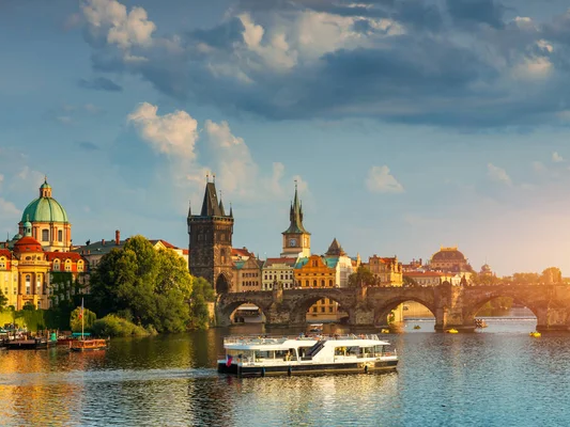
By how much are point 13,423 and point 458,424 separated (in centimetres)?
3073

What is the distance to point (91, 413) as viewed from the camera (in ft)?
256

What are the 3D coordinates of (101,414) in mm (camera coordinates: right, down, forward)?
(-13279, 14550, 77641)

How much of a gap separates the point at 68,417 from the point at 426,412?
26.0 meters

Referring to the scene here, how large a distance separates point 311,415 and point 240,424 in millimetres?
5784

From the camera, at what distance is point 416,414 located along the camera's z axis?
78.6m

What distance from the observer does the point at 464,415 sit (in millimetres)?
78739

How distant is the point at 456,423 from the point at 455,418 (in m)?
1.76

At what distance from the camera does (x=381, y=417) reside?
7669 centimetres

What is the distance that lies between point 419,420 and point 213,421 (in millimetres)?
14612

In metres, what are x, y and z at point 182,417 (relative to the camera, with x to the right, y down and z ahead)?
(-7.30, 14.57, 76.57)

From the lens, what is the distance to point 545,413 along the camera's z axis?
263ft

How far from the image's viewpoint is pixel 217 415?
77.6 meters

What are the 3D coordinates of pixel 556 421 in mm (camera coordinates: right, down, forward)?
(19387, 14845, 77042)

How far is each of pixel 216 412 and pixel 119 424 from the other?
8.06 metres

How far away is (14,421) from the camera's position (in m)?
74.5

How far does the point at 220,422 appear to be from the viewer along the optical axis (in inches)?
2961

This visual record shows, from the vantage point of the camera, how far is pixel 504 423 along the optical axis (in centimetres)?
7588
